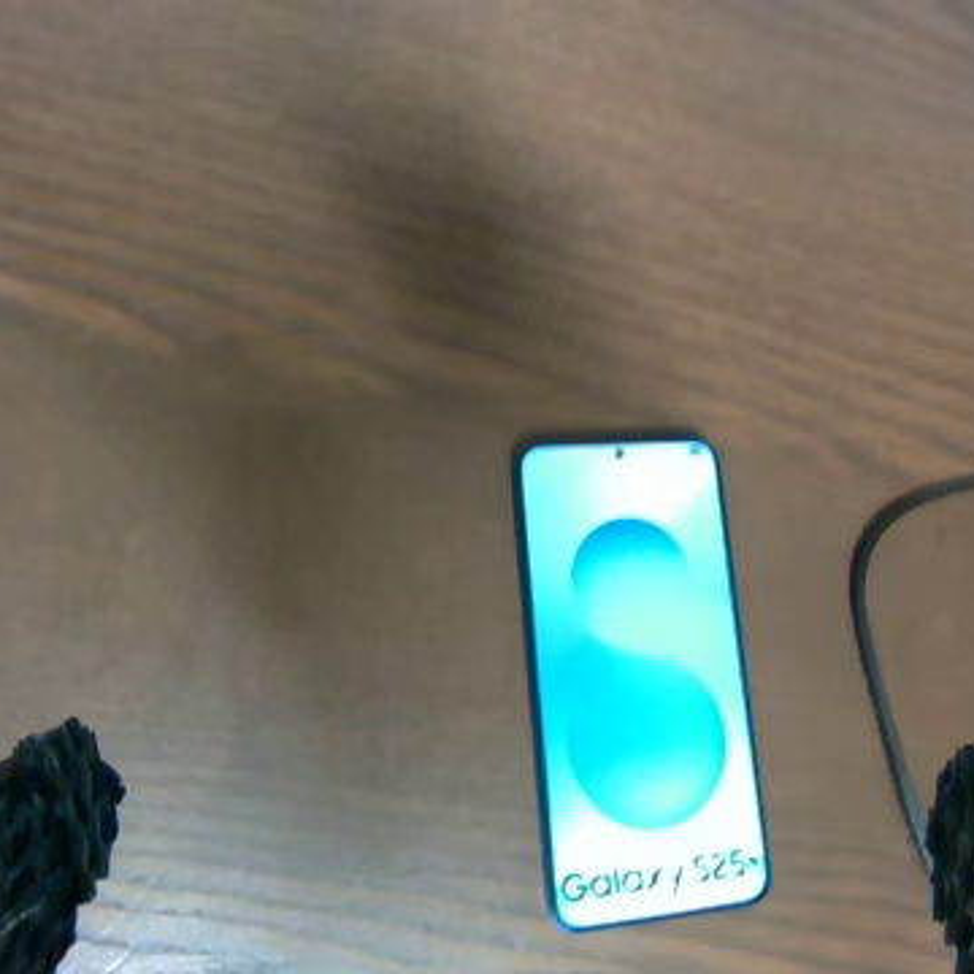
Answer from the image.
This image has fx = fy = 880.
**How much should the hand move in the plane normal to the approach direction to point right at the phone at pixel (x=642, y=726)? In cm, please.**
Right by 4.1 cm / down by 12.4 cm.

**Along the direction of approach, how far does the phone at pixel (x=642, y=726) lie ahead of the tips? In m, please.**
0.153 m.

